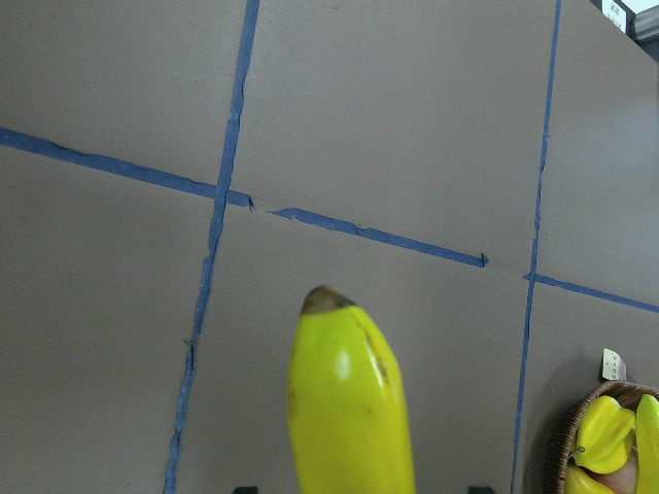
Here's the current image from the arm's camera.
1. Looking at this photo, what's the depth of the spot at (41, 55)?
~289 millimeters
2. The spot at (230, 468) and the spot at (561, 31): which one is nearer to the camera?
the spot at (230, 468)
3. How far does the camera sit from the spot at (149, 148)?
~324 millimeters
